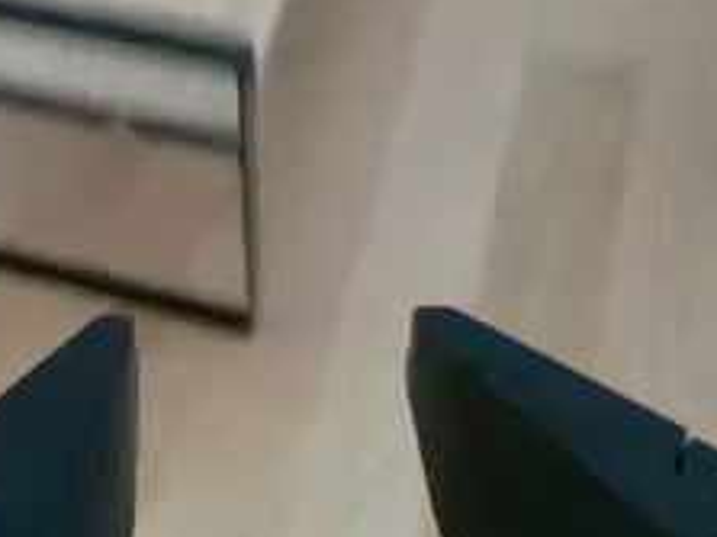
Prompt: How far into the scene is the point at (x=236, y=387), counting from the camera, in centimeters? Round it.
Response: Roughly 40 centimeters.

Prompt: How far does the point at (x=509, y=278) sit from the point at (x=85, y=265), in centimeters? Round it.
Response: Roughly 17 centimeters.

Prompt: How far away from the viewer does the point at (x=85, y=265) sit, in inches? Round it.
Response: Roughly 16 inches.

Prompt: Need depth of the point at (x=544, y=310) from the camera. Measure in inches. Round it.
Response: Roughly 17 inches.

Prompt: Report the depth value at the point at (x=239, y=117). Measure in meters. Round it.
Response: Roughly 0.26 meters.

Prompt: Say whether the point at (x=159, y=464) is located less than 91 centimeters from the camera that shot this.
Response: Yes.

